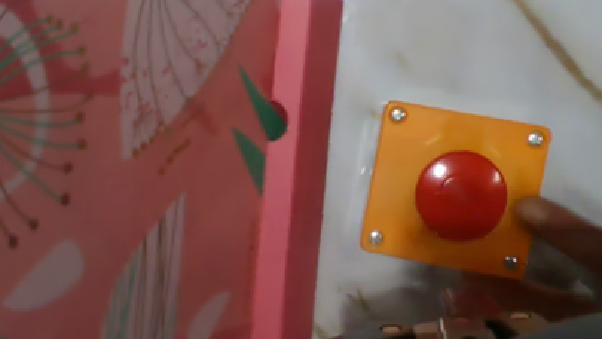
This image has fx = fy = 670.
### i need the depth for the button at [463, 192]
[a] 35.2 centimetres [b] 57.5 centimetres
[a]

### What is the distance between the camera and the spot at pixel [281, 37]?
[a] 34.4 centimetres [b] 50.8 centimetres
[a]

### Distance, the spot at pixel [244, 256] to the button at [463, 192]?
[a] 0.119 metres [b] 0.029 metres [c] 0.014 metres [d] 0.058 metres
[a]

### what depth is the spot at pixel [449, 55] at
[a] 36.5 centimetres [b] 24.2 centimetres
[a]

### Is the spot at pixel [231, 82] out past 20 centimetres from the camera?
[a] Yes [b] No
[a]

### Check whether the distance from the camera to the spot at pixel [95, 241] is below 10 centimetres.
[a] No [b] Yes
[a]

